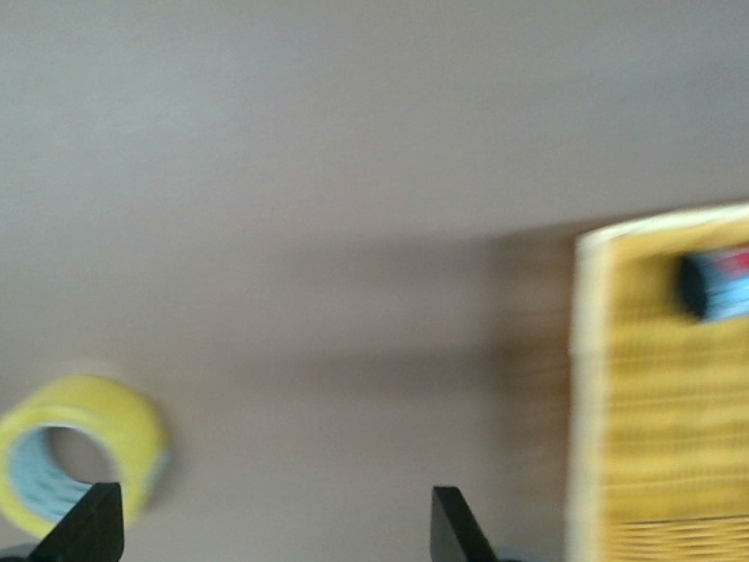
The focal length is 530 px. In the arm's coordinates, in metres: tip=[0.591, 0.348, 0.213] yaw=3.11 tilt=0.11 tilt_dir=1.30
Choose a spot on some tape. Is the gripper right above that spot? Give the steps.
Tape: pixel (25, 482)
Spot straight below the gripper: (307, 322)
Gap right in the picture ~ -0.195 m
Gap up in the picture ~ -0.102 m
Picture right, in the arm's axes = (cos(yaw), sin(yaw)) = (cos(3.11), sin(3.11)) = (-1.000, 0.032)
Picture up, in the arm's axes = (-sin(yaw), cos(yaw)) = (-0.032, -1.000)
Move = gap right * picture right + gap up * picture up = -0.195 * (-1.000, 0.032) + (-0.102) * (-0.032, -1.000) = (0.198, 0.096) m
Target = tip + move = (0.591, 0.348) + (0.198, 0.096) = (0.789, 0.444) m
Distance to move = sqrt(0.198**2 + 0.096**2) = 0.220 m
Lined up (within 0.02 m)? 0.220 >= 0.02, so no
